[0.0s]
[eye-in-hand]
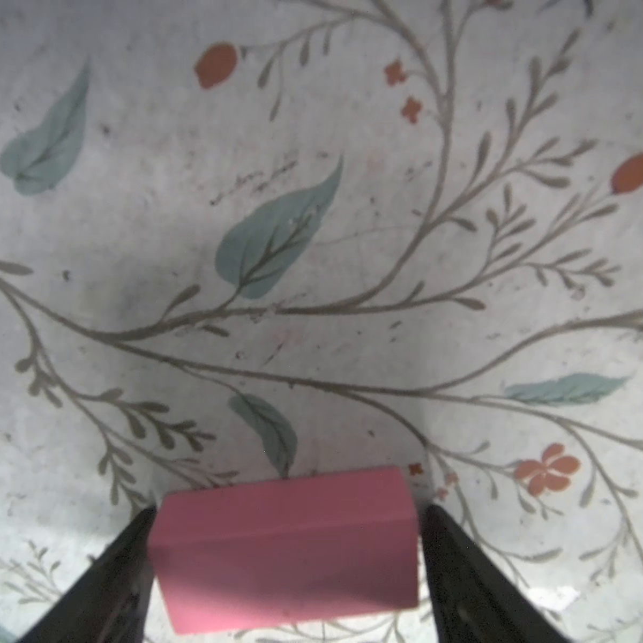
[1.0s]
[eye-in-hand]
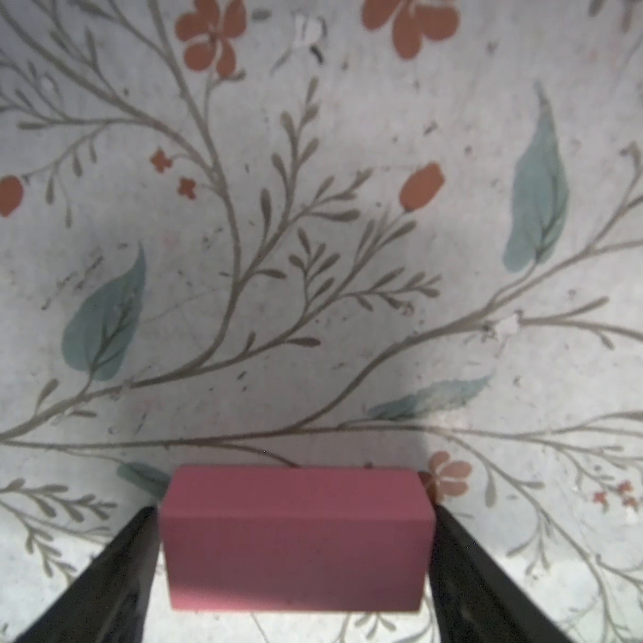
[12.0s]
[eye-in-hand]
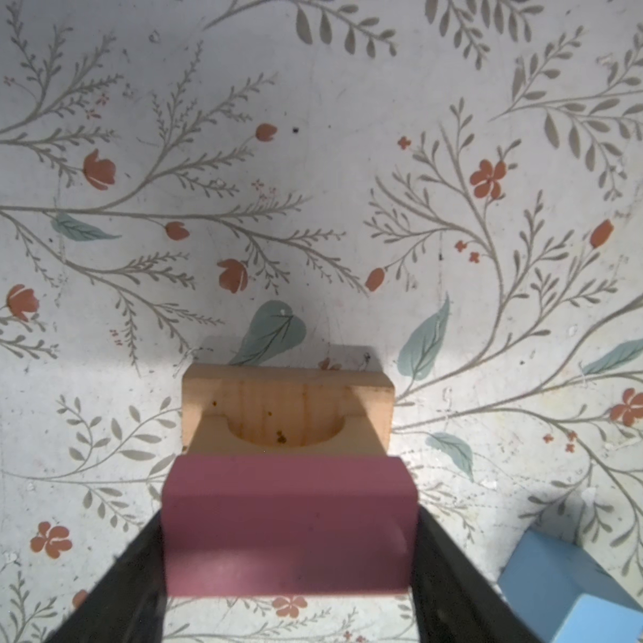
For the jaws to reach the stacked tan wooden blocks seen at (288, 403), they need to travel 1 mm right, 7 mm up and 40 mm forward.
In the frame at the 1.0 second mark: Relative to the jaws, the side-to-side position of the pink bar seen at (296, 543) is 2 mm right.
